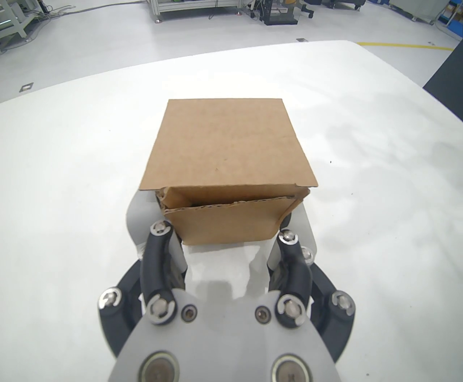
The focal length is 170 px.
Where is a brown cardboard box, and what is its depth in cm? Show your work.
Location: (229, 169)
Opposite edges: (145, 172), (311, 170)
Size in the image = √((311 - 145)² + (172 - 170)²) = 166 px
Actual size ≈ 8.4 cm
Depth = focal length × actual size / size in the image = 170 × 8.4 / 166 = 8.6 cm
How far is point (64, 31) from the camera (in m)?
2.056
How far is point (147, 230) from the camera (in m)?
0.090
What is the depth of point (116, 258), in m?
0.147
